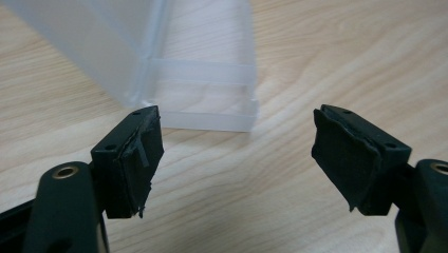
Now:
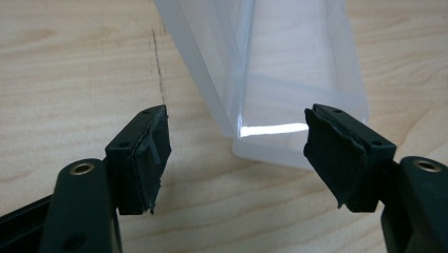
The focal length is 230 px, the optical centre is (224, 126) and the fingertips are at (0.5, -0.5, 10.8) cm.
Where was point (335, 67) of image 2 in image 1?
[239, 35]
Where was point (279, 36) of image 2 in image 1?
[192, 16]
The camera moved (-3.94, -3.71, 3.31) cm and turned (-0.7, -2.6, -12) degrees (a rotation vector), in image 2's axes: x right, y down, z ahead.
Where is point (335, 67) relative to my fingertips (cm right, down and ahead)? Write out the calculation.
Match in image 1: (239, 35)
Lens distortion: small
With the camera's turn undone = (239, 35) rotated by (0.7, 2.6, 12) degrees = (269, 37)
Disparity in x = 269 - 335 = -66 px
Pixels from centre = 269 - 224 = 45 px
Depth = (focal length * move right - pixels from centre * move ahead) / disparity = (230 * (-3.94) - 45 * 3.31) / (-66) = (-906.2 - 148.95) / (-66) = -1055.15 / (-66) = 16.0 cm
Right of the camera = (x - centre x) * depth / focal length = (335 - 224) * 16.0 / 230 = 7.7 cm
Down from the camera = (y - centre y) * depth / focal length = (67 - 126) * 16.0 / 230 = -4.1 cm
Offset = (right, down, depth) - fingertips = (7.7, -4.1, 16.0) - (0.5, -0.5, 10.8) = (7.2, -3.6, 5.2) cm
Would the fingertips close on that exact spot? no
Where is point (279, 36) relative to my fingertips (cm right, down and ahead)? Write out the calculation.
Match in image 1: (192, 16)
Lens distortion: small
With the camera's turn undone = (192, 16) rotated by (0.7, 2.6, 12) degrees = (226, 10)
Disparity in x = 226 - 279 = -53 px
Pixels from centre = 226 - 224 = 2 px
Depth = (focal length * move right - pixels from centre * move ahead) / disparity = (230 * (-3.94) - 2 * 3.31) / (-53) = (-906.2 - 6.62) / (-53) = -912.82 / (-53) = 17.2 cm
Right of the camera = (x - centre x) * depth / focal length = (279 - 224) * 17.2 / 230 = 4.1 cm
Down from the camera = (y - centre y) * depth / focal length = (36 - 126) * 17.2 / 230 = -6.7 cm
Offset = (right, down, depth) - fingertips = (4.1, -6.7, 17.2) - (0.5, -0.5, 10.8) = (3.6, -6.2, 6.4) cm
Would the fingertips close on that exact spot? no
